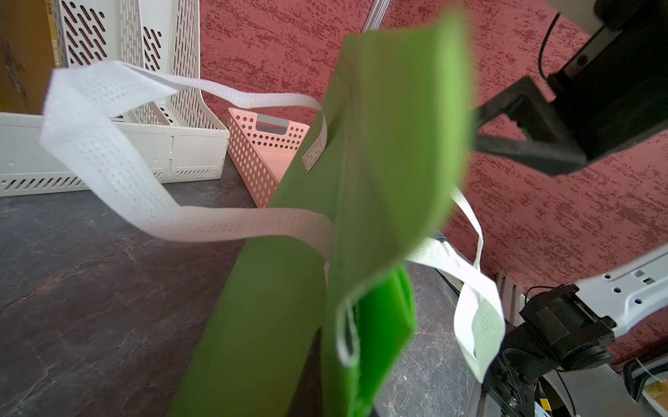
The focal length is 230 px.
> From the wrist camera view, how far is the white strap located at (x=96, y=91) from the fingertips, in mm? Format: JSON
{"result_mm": 143}
